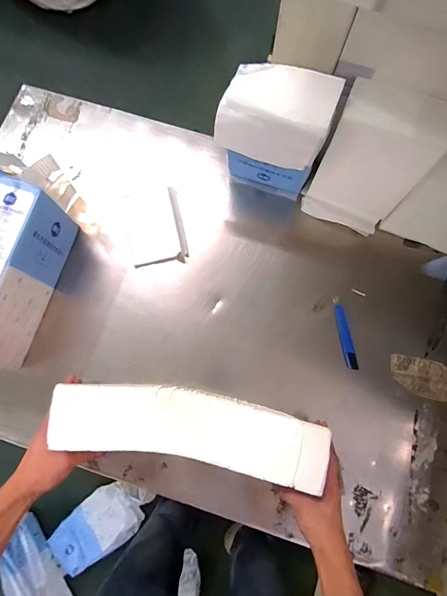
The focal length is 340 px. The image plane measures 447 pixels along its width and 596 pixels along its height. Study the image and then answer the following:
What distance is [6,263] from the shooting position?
1.735 ft

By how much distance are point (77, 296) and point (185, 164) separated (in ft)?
1.176

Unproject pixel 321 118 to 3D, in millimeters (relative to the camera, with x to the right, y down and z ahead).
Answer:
(137, -251, 477)

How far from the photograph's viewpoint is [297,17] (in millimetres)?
465

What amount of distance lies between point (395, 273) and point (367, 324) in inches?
4.67

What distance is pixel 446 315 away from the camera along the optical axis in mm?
662

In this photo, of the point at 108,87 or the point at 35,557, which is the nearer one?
the point at 35,557

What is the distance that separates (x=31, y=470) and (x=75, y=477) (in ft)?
2.927

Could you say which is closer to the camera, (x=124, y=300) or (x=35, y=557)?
(x=124, y=300)

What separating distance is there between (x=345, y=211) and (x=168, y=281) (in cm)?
37.7

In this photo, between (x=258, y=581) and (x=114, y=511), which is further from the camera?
(x=114, y=511)

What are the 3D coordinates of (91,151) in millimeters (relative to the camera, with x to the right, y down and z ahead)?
(-284, -315, 736)

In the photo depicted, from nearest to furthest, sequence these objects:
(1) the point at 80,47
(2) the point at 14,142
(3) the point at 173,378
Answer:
(3) the point at 173,378, (2) the point at 14,142, (1) the point at 80,47

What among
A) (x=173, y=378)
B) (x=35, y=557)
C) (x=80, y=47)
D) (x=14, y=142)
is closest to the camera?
(x=173, y=378)

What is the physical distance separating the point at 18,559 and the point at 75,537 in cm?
17.7

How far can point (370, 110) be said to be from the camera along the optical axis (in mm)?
541

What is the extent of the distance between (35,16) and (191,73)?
772 millimetres

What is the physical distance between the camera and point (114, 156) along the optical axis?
73.9cm

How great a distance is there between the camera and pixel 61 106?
29.37 inches

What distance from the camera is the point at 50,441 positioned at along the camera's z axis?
18.48 inches

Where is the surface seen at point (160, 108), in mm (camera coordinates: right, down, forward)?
(-335, -1000, 1805)

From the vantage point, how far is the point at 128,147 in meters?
0.741

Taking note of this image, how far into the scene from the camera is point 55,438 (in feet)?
1.544
